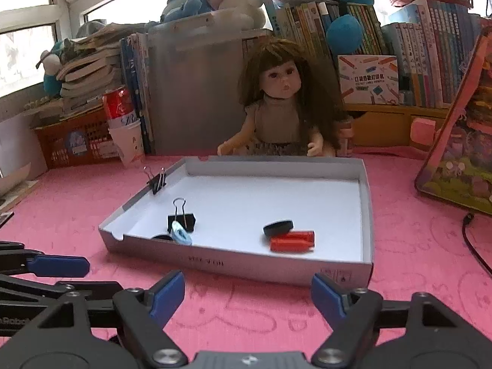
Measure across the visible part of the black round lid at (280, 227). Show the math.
Physical size ≈ 3.3 cm
Edge pixels: (264, 231), (293, 225)
Size in pixels = √((293 − 264)² + (231 − 225)²) = 30 px
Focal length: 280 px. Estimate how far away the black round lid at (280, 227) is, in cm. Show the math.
Depth = focal length × physical size / size in pixels = 280 × 3.3 / 30 = 30.8 cm
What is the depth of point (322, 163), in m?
0.409
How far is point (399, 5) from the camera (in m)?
0.422
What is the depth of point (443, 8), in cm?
34.6
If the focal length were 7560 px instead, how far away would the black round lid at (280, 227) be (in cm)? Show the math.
Depth = focal length × physical size / size in pixels = 7560 × 3.3 / 30 = 831.6 cm
